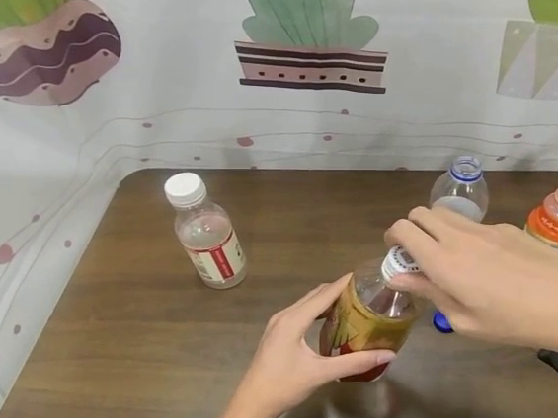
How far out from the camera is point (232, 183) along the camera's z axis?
0.782 meters

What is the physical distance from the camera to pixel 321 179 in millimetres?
757

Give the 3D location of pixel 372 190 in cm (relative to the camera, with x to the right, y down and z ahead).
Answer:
(14.6, -3.3, 73.3)

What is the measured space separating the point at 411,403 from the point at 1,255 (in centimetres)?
51.7

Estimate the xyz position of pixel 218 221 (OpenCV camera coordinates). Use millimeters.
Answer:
(-69, 16, 572)

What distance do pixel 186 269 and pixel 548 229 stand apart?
473 millimetres

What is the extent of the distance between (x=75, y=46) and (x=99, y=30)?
0.035 meters

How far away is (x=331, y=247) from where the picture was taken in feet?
2.218

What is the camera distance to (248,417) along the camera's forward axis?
377 mm

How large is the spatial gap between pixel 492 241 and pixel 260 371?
0.219 metres

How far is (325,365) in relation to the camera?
1.253ft

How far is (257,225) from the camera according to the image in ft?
2.334

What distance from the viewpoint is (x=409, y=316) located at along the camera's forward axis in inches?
13.91

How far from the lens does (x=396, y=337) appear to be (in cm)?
37.5

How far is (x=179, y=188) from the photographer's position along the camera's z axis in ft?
1.703

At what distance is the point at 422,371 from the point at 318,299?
0.232m

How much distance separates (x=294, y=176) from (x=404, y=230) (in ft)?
1.540

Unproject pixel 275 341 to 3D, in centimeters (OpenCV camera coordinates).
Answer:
(-0.2, 12.0, 39.2)
